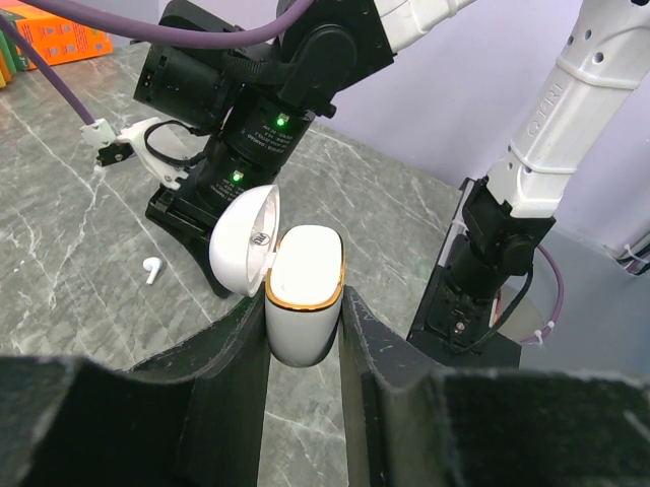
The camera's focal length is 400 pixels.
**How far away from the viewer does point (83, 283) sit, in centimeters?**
38.2 cm.

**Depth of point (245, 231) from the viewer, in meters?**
0.114 m.

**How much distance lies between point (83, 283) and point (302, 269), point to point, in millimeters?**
347 mm.

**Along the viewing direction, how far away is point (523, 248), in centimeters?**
39.9 cm.

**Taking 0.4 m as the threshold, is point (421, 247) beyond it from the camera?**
Yes.

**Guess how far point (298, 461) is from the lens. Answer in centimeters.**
31.9 cm.

